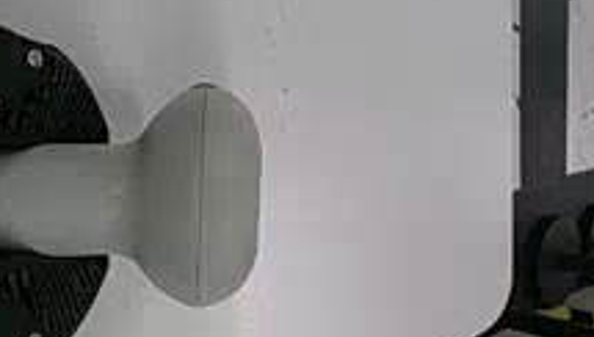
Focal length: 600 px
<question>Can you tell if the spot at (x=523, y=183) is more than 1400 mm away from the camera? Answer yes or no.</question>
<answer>yes</answer>
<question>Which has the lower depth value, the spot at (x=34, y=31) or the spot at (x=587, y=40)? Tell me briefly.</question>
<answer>The spot at (x=34, y=31).</answer>
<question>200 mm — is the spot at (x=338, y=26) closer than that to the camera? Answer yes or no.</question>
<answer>no</answer>
